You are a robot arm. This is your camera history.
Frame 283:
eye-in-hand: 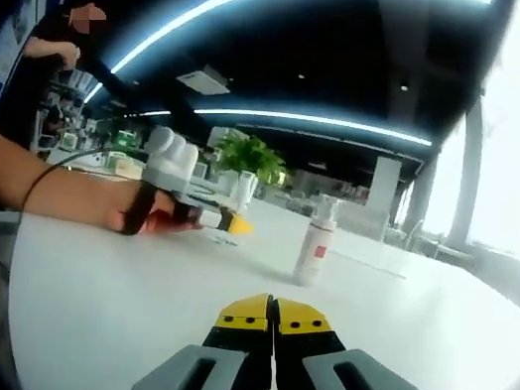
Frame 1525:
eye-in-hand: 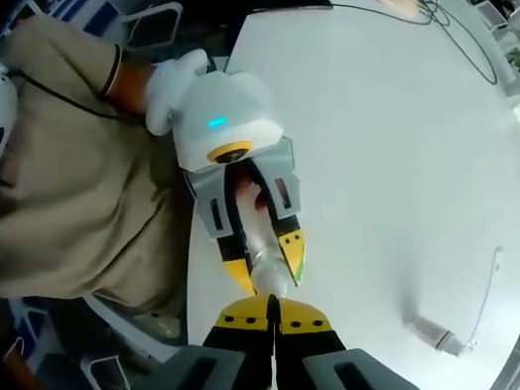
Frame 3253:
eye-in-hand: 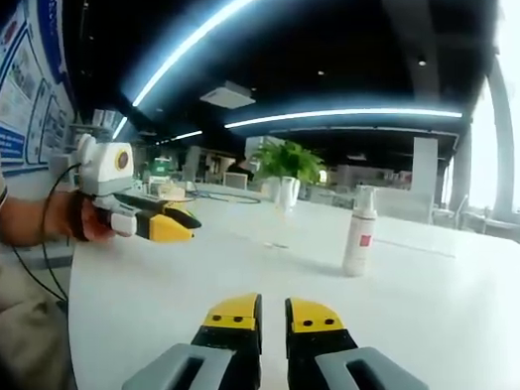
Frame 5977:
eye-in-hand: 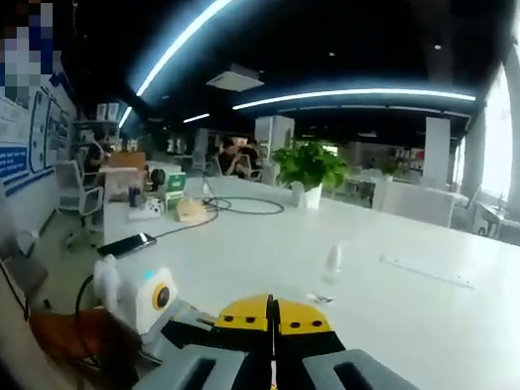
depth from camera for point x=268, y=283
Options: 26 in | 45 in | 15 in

15 in

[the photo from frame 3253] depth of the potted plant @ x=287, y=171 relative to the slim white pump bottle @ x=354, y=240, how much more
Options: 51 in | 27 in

27 in

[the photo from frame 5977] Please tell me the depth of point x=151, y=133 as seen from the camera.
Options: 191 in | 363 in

191 in

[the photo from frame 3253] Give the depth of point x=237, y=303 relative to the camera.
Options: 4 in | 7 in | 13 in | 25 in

4 in

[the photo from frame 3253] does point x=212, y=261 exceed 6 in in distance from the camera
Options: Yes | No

Yes

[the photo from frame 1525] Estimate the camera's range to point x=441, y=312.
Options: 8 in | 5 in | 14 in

8 in

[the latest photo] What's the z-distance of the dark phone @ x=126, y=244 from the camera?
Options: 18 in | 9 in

18 in

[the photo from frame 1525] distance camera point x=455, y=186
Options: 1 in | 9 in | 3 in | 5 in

9 in

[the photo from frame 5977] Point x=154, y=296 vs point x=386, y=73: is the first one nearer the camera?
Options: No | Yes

Yes

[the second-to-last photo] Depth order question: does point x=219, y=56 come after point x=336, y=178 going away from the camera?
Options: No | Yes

No

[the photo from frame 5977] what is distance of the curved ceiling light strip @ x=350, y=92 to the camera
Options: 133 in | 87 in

133 in

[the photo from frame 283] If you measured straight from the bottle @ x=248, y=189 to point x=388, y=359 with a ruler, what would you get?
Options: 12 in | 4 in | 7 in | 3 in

12 in

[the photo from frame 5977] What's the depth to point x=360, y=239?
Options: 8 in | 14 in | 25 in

25 in

